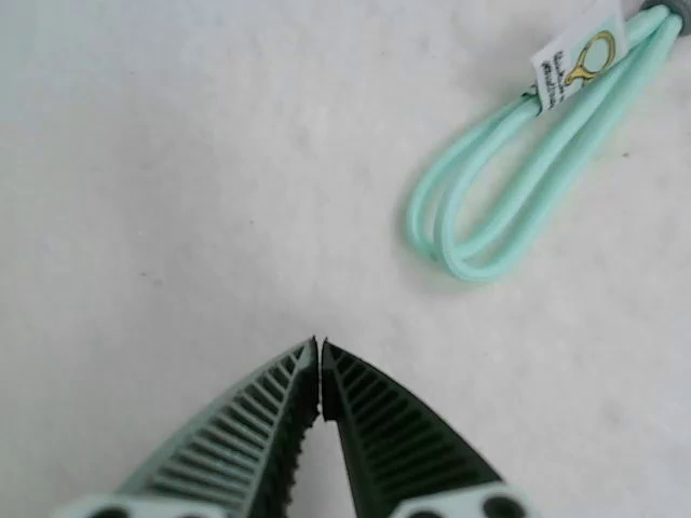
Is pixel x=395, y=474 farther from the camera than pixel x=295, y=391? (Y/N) N
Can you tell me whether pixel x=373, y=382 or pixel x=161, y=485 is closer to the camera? pixel x=161, y=485
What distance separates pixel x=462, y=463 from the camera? 9.0 cm
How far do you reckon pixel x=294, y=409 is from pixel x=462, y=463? 3.7 cm
